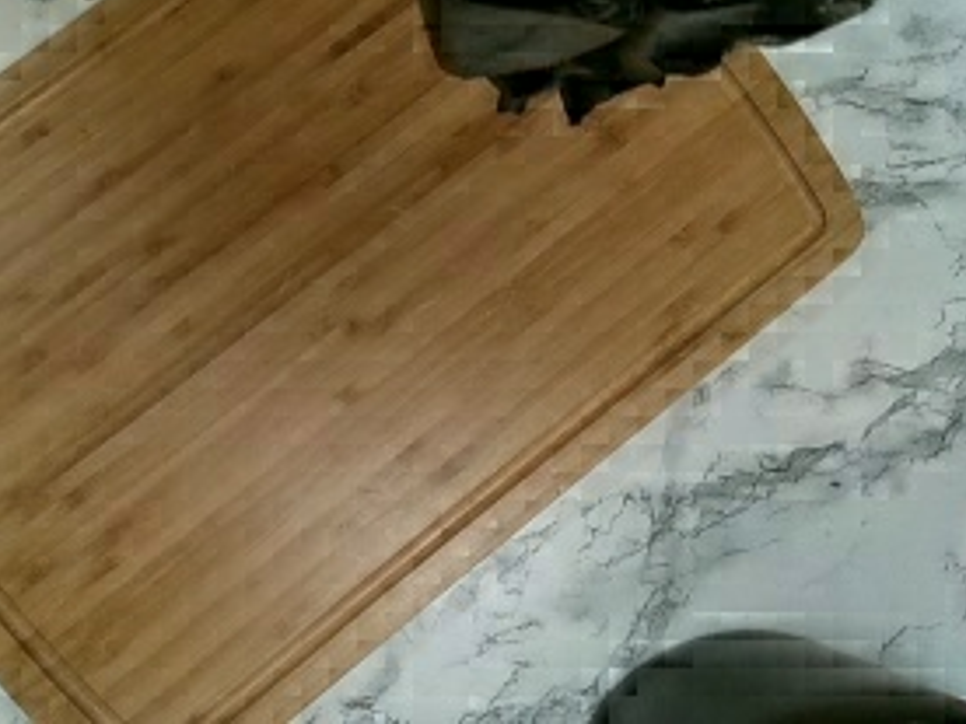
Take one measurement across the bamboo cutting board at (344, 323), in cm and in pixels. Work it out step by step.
Physical span ≈ 29.7 cm
Opposite edges: (101, 0), (505, 537)
Span in pixels = √((505 − 101)² + (537 − 0)²) = 672 px
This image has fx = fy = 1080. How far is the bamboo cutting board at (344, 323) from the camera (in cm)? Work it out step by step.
Depth = focal length × physical span / span in pixels = 1080 × 29.7 / 672 = 47.7 cm
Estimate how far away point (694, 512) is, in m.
0.465
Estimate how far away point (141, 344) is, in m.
0.462
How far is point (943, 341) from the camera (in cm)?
48.0
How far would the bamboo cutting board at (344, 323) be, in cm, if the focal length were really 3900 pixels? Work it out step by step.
Depth = focal length × physical span / span in pixels = 3900 × 29.7 / 672 = 172.4 cm
